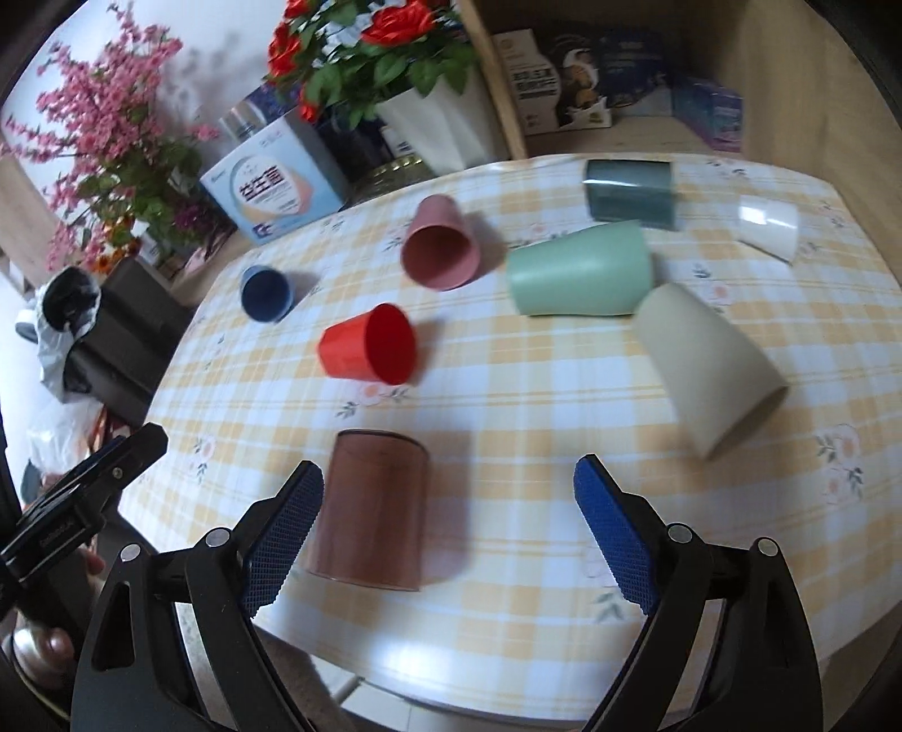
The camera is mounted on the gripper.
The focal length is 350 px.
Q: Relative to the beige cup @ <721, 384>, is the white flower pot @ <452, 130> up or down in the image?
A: up
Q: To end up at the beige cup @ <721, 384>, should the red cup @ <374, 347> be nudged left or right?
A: right
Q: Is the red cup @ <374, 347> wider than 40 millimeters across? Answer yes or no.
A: yes
